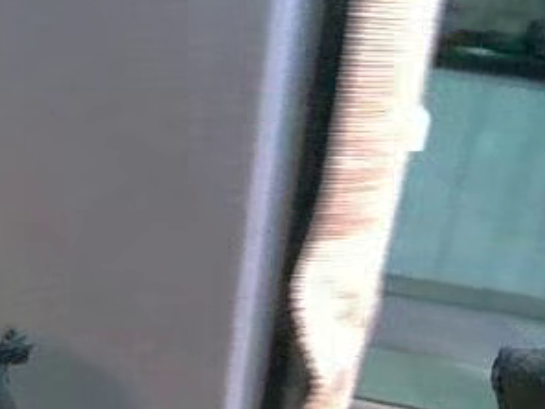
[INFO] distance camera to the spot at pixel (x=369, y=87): 25 centimeters
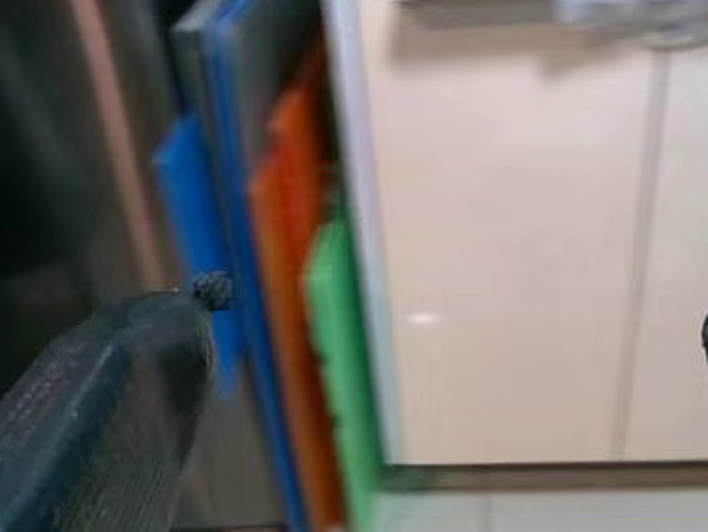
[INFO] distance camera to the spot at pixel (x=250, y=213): 71 centimeters
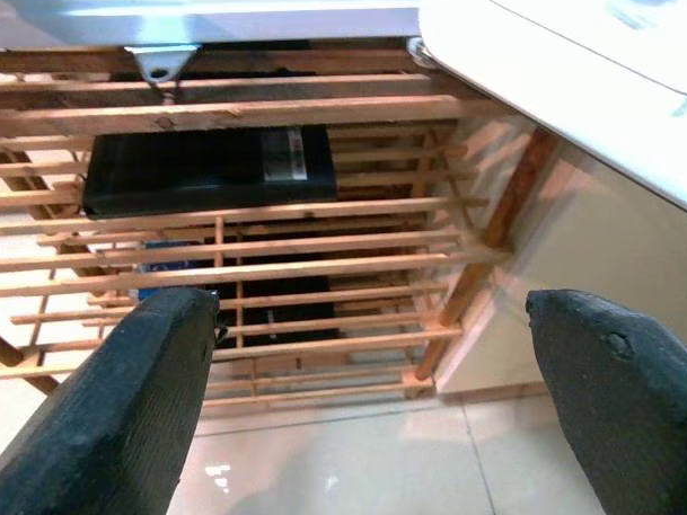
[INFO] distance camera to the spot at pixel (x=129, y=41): 30 centimeters
